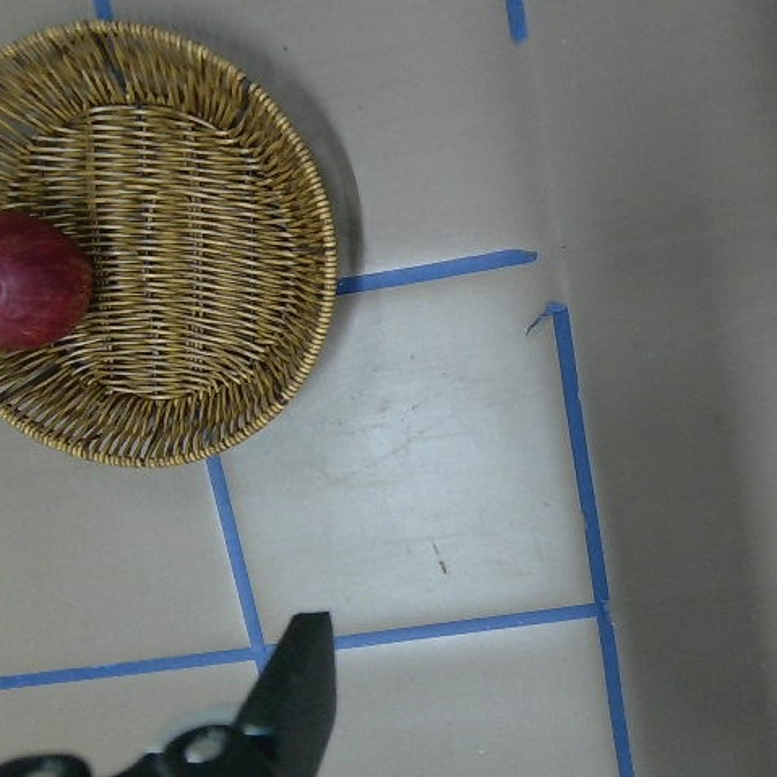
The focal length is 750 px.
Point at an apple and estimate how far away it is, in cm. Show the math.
Pixel: (25, 273)
Edge pixels: (27, 214), (27, 347)
Size in pixels = 347 - 214 = 133 px
Physical size ~ 7.4 cm
Distance = focal length * physical size / size in pixels = 750 * 7.4 / 133 = 41.7 cm
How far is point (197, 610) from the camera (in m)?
0.51
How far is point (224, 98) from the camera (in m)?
0.42
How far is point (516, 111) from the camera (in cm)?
43.8
